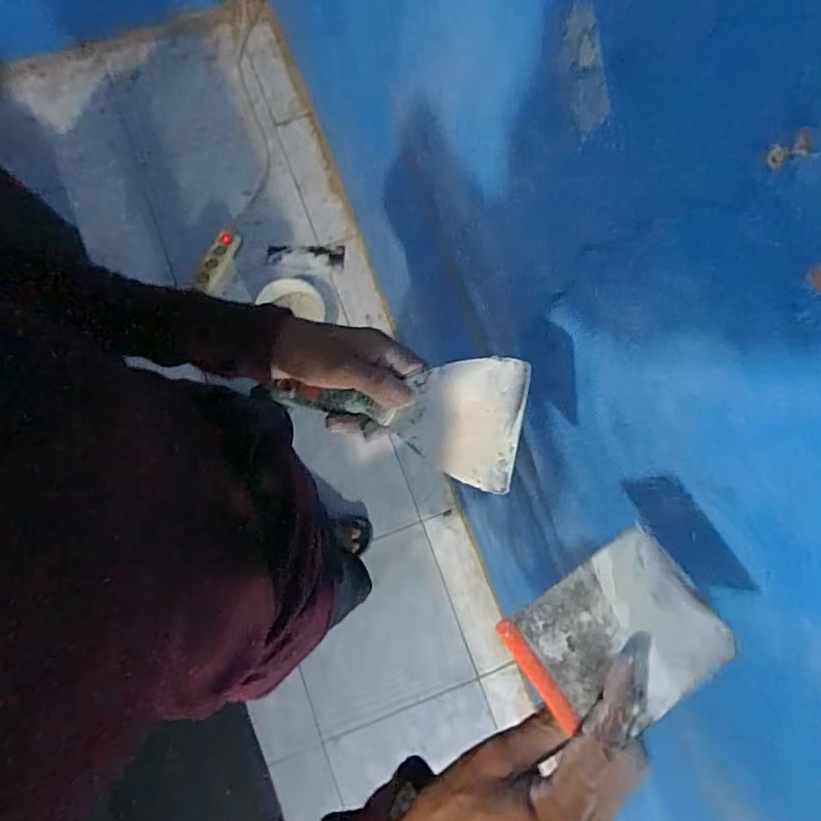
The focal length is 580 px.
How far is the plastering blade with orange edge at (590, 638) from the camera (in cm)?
30.7
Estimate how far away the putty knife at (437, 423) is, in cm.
43.9
